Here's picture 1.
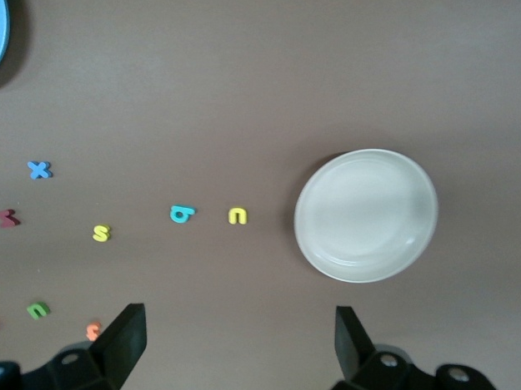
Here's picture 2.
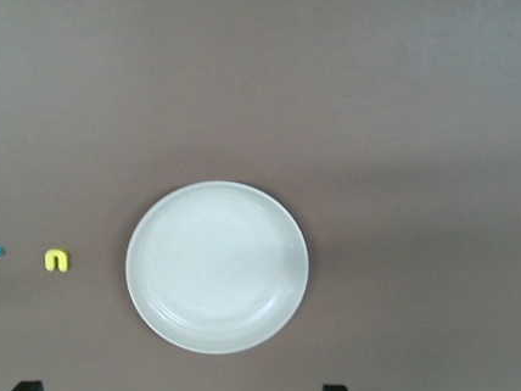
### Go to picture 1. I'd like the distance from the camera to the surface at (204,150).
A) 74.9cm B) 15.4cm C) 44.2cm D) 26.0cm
C

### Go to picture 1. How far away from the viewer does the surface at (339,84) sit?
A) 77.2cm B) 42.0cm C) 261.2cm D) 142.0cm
B

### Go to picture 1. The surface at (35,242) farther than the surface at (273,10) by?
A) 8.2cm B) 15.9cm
A

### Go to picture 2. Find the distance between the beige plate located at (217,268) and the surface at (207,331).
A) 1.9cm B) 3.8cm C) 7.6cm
C

